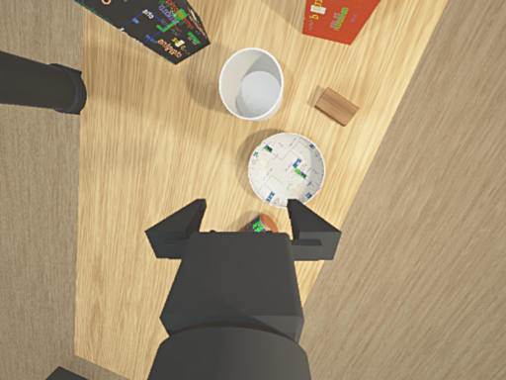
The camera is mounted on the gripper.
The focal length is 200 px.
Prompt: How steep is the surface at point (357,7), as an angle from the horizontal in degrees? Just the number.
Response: 90

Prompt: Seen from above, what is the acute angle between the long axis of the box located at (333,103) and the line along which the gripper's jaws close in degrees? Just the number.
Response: 33

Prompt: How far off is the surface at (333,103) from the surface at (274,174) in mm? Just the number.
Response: 151

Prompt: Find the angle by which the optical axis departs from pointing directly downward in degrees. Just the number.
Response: 18

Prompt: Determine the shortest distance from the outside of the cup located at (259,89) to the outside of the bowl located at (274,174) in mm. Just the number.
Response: 29

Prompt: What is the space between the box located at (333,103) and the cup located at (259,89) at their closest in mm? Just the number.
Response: 53

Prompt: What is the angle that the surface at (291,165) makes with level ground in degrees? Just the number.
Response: 0

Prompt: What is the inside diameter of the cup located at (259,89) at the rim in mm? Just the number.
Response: 85

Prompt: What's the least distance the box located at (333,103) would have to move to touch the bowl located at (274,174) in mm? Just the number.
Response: 50

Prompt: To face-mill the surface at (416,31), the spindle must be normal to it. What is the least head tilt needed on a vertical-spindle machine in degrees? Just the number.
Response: 0

